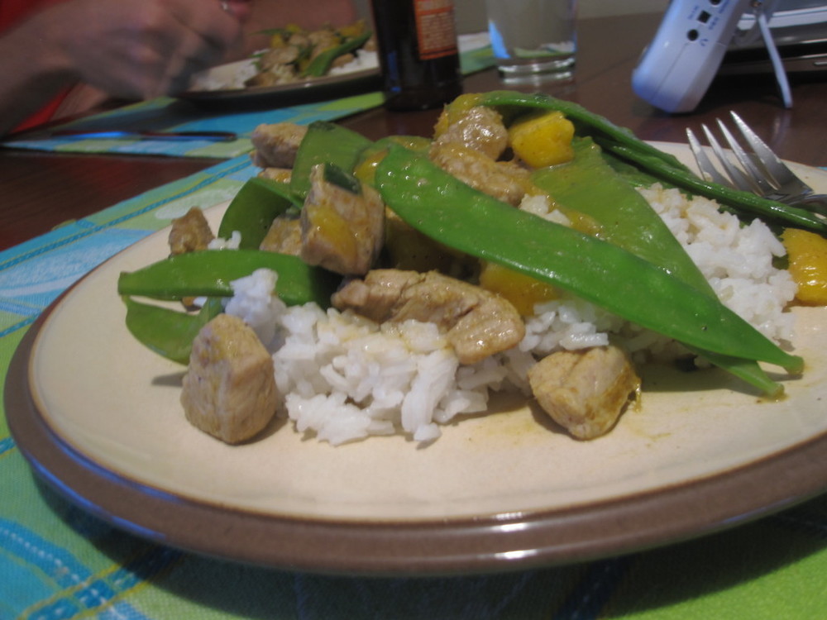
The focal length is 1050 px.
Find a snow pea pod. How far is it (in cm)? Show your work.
Location: (567, 259)
Opposite edges: (379, 174), (802, 365)
Size in pixels = √((802 - 379)² + (365 - 174)²) = 464 px
Physical size ≈ 9.8 cm
Depth = focal length · physical size / size in pixels = 1050 · 9.8 / 464 = 22.2 cm
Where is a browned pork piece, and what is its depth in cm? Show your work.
Location: (437, 306)
Opposite edges: (345, 284), (523, 332)
Size in pixels = √((523 - 345)² + (332 - 284)²) = 184 px
Physical size ≈ 4.1 cm
Depth = focal length · physical size / size in pixels = 1050 · 4.1 / 184 = 23.4 cm
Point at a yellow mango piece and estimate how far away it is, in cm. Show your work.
Location: (516, 287)
Opposite edges: (480, 272), (552, 298)
Size in pixels = √((552 - 480)² + (298 - 272)²) = 77 px
Physical size ≈ 1.8 cm
Depth = focal length · physical size / size in pixels = 1050 · 1.8 / 77 = 24.5 cm
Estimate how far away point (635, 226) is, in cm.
23.8
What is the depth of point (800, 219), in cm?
26.0
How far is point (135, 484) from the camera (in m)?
0.194
